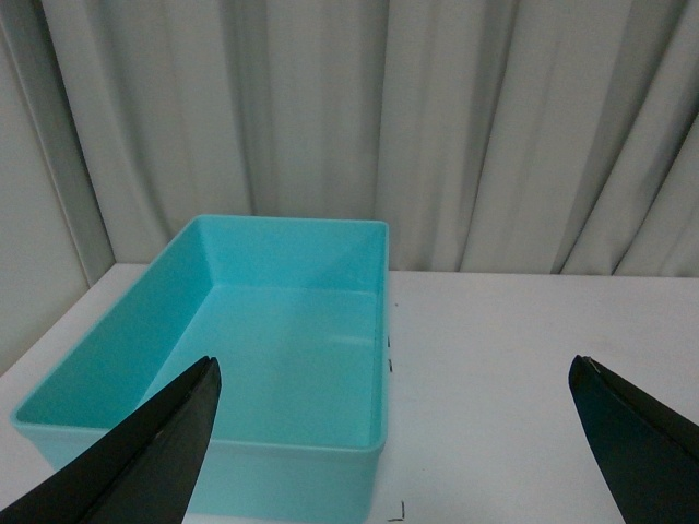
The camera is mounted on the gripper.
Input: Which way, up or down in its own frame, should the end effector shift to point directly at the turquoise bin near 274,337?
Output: For pointing at the turquoise bin near 274,337, the required vertical shift in the gripper frame is down.
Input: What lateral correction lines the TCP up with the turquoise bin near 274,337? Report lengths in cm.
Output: Roughly 9.2 centimetres left for the turquoise bin near 274,337.
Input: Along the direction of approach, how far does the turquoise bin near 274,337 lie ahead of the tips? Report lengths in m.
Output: 0.310 metres from the fingertips.
